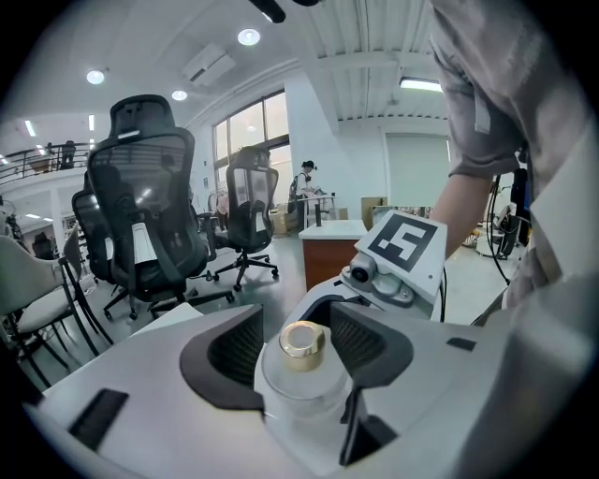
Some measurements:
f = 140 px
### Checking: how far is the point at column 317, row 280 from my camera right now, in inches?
The camera is 35.7in from the point at column 317, row 280.

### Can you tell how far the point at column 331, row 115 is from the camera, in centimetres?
Roughly 220.0cm from the viewpoint.

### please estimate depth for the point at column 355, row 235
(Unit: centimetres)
Close to 74.4cm.

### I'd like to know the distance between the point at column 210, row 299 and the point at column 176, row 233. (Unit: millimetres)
~546mm

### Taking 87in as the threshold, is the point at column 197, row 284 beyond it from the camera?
Nope

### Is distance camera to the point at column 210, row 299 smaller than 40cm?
Nope

